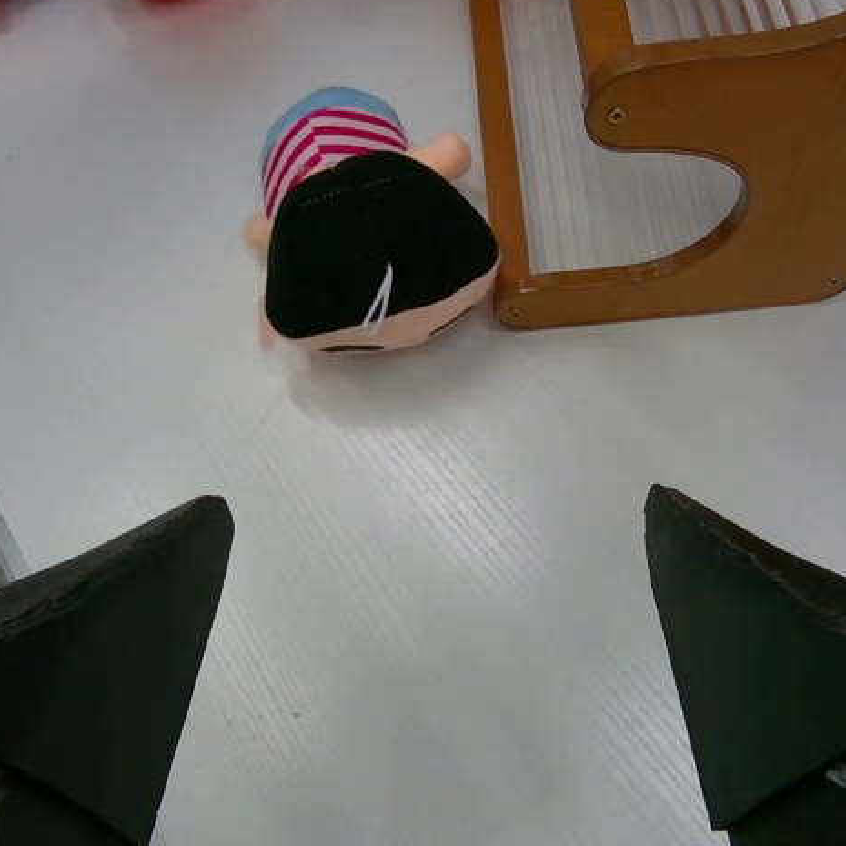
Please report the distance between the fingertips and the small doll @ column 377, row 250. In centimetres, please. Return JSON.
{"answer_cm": 20.1}

